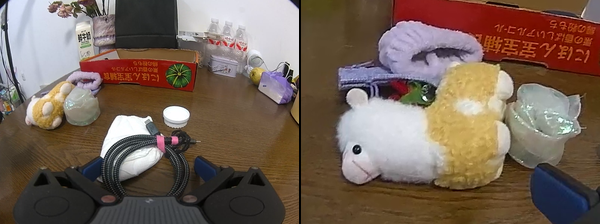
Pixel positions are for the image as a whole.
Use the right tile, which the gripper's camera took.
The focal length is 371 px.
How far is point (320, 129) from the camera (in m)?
0.304
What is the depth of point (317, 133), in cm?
29.8
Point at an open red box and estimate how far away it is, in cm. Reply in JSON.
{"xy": [518, 35], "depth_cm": 41.3}
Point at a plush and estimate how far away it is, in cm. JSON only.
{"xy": [422, 137], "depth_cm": 23.4}
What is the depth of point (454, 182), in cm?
23.4
